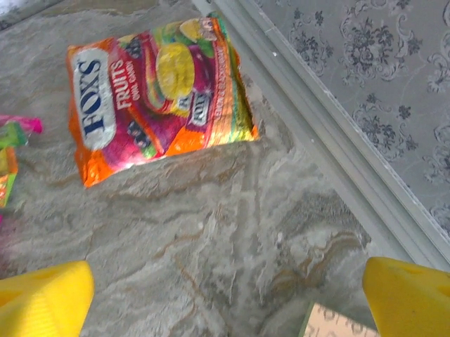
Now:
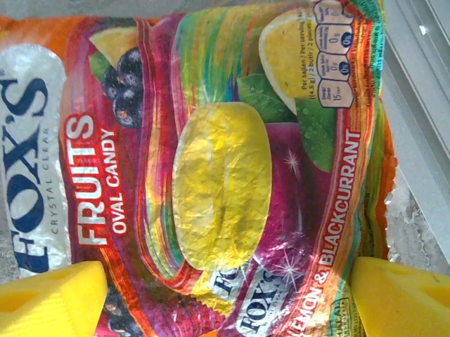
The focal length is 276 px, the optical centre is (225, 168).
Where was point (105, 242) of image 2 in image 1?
[130, 104]
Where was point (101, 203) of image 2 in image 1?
[127, 90]
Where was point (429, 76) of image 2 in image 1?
[268, 61]
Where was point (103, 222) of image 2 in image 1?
[129, 97]
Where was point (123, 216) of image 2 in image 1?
[138, 91]
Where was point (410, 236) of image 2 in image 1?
[264, 111]
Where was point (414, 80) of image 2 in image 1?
[262, 61]
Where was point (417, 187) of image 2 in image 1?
[265, 94]
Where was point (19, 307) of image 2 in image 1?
on the gripper
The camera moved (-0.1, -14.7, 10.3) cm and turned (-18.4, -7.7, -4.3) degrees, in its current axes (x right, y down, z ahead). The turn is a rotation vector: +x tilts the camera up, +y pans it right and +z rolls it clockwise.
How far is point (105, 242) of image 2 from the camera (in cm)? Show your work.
In image 1: (130, 104)
Lens distortion: small
Without the rotation = (130, 104) rotated by (18.4, 7.7, 4.3) degrees = (169, -3)
Parallax in y = -3 - 242 = -245 px
Pixels from centre = -3 - 168 = -171 px
Depth = (focal length × move down - pixels from centre × move ahead) / parallax = (276 × (-14.7) - (-171) × 10.3) / (-245) = (-4057.2 - (-1761.3)) / (-245) = -2295.9 / (-245) = 9.4 cm
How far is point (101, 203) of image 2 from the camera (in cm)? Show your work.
In image 1: (127, 90)
Lens distortion: small
Without the rotation = (127, 90) rotated by (18.4, 7.7, 4.3) degrees = (165, -21)
Parallax in y = -21 - 203 = -224 px
Pixels from centre = -21 - 168 = -189 px
Depth = (focal length × move down - pixels from centre × move ahead) / parallax = (276 × (-14.7) - (-189) × 10.3) / (-224) = (-4057.2 - (-1946.7)) / (-224) = -2110.5 / (-224) = 9.4 cm
